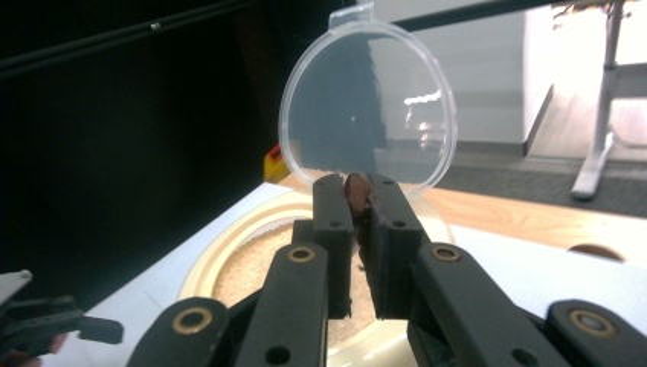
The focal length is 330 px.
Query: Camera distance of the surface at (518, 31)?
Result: Roughly 1.41m
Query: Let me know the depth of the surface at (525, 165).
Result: Roughly 1.61m
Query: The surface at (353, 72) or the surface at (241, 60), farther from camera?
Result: The surface at (241, 60)
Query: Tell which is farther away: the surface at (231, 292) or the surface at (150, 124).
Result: The surface at (150, 124)
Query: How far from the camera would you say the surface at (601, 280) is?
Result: Roughly 0.32m
